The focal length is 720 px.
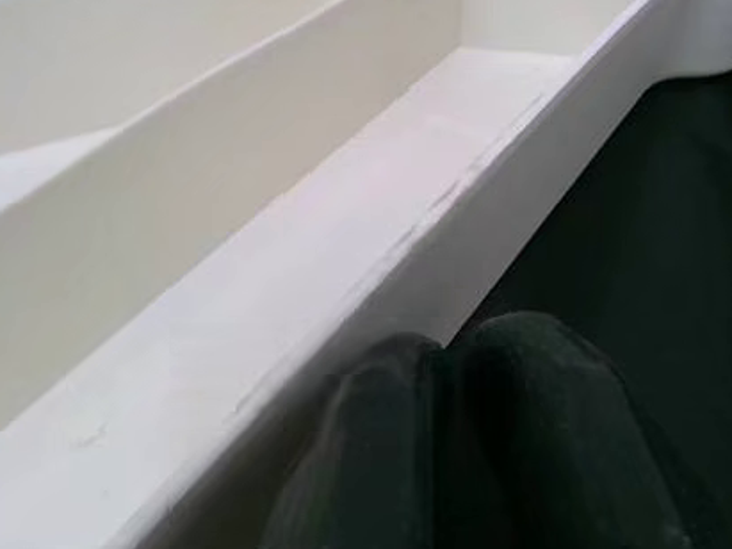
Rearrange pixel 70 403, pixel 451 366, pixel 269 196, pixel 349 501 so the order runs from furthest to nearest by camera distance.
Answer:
1. pixel 269 196
2. pixel 70 403
3. pixel 451 366
4. pixel 349 501

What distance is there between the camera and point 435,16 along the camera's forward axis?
0.614 feet

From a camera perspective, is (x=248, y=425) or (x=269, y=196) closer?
(x=248, y=425)

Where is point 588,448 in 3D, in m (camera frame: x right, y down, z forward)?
(0.021, 0.017, 0.068)

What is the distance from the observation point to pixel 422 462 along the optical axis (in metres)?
0.064

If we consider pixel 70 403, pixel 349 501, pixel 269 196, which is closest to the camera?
pixel 349 501

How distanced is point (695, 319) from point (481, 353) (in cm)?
7.7

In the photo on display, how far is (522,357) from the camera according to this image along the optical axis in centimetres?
7.6

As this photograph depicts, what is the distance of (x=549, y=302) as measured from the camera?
0.143 m

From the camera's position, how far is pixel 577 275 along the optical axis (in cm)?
14.8

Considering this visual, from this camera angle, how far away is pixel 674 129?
0.189 metres

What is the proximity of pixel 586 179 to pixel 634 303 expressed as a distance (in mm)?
41

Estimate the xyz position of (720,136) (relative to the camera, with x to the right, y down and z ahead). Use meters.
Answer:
(0.094, -0.037, 0.187)

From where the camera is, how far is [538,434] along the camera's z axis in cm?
6.9

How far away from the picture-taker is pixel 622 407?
0.245 ft

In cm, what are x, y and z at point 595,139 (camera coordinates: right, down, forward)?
(5.5, -3.3, 17.2)

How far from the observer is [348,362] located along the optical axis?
8.8cm

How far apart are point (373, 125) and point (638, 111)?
0.074 m

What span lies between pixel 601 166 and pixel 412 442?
130mm

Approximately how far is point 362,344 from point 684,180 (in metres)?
0.118

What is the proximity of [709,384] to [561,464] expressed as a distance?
0.256ft

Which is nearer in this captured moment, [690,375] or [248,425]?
[248,425]

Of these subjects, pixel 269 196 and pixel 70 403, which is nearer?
pixel 70 403
